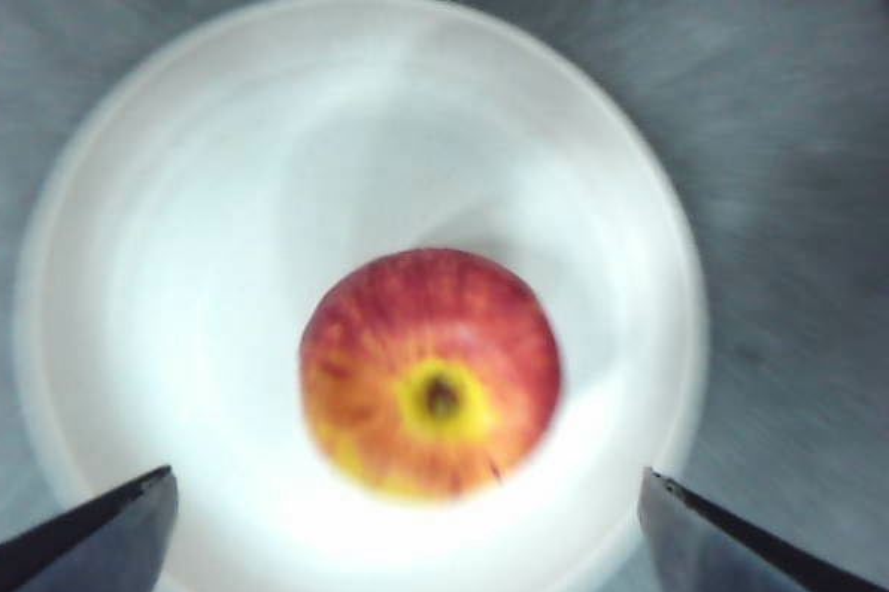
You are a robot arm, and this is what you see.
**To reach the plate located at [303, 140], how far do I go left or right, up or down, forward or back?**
3.7 centimetres to the left, 5.9 centimetres up and 10.4 centimetres forward, gripper frame.

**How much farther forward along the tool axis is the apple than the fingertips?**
Approximately 2.8 centimetres.

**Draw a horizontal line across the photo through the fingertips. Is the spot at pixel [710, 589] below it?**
Yes.

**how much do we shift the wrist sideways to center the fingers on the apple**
0.2 centimetres to the right or so.

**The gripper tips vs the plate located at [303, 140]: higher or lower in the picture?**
In the picture, the gripper tips appear lower than the plate located at [303, 140].

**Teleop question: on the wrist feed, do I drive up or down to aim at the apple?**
The answer is up.

